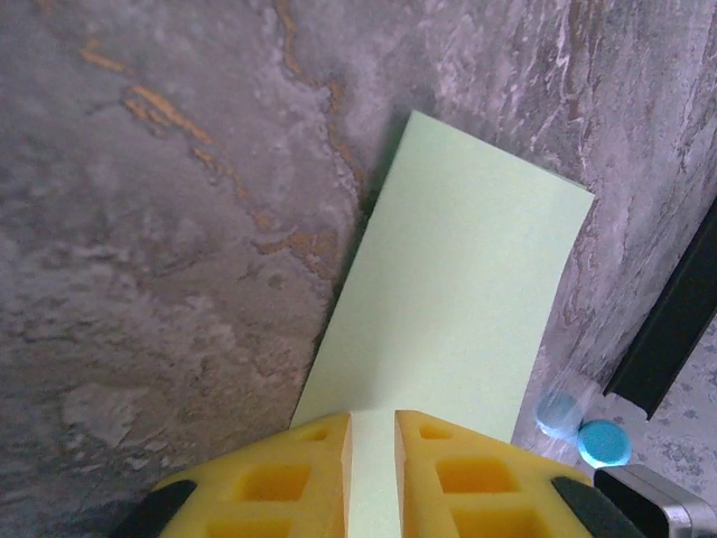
[request] How much approach distance remains between the fingertips and the blue cap located at x=603, y=442 (centimeters)?
[reply] 22.4
[request] If the gripper were to line up with the blue cap located at x=603, y=442, would it shift left or right?
[reply] right
[request] Along the direction of approach, how far does the pale green paper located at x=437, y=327 lie ahead of the tips (centimeters)?
[reply] 0.8
[request] Find the gripper displacement, left-right and up-down in the camera view, that aligns it with the pale green paper. Answer in centimeters.
[reply] right: 1.4 / up: 2.2
